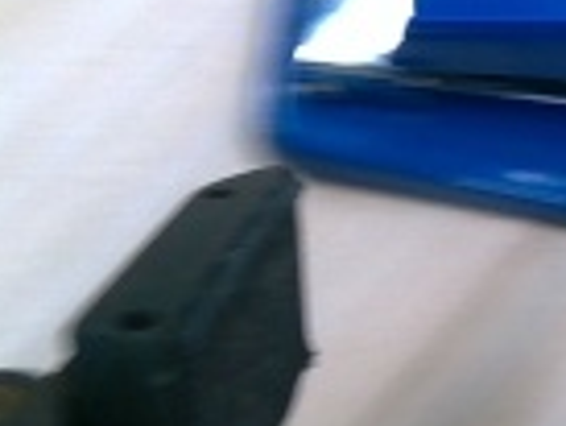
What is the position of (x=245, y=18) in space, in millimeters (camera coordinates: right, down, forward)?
(-6, -37, 179)

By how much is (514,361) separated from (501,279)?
0.015 metres

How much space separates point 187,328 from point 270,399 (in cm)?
2.0

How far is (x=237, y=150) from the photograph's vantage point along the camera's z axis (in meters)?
0.171

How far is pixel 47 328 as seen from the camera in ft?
0.533

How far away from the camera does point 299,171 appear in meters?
0.170

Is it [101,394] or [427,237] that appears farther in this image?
[427,237]

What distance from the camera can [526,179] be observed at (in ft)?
0.518

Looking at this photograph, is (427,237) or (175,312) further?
(427,237)

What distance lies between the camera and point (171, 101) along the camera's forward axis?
0.174m

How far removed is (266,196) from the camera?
0.317ft

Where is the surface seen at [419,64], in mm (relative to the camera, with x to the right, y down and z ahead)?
(23, -25, 153)

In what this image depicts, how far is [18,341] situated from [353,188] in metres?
0.061

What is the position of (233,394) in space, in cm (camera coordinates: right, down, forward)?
(-0.4, 1.6, 8.2)

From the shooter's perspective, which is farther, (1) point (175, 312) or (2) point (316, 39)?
(2) point (316, 39)

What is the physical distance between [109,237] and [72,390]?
91 mm

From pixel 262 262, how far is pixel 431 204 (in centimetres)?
8.1

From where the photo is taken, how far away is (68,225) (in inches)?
6.62

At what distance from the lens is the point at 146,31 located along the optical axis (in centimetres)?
17.9

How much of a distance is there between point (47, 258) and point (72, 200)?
1.1cm

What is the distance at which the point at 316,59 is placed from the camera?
16.3 cm
